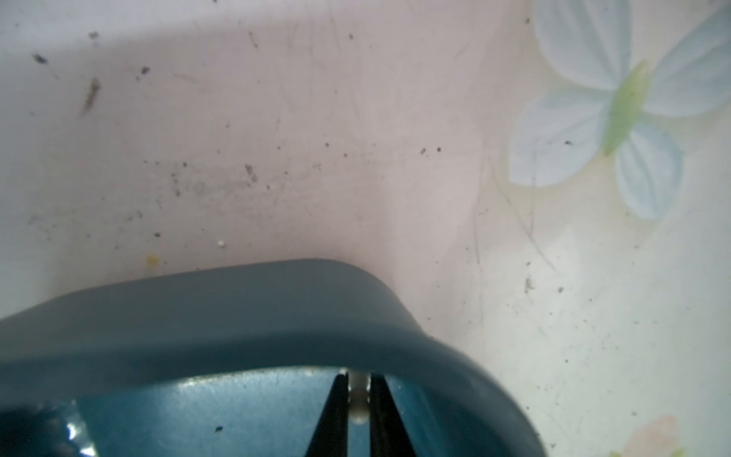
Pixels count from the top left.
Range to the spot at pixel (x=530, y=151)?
3.9in
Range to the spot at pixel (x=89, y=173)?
3.3in
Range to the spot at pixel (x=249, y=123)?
3.3in
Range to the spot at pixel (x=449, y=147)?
3.8in
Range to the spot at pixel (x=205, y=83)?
3.2in
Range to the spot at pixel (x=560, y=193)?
4.2in
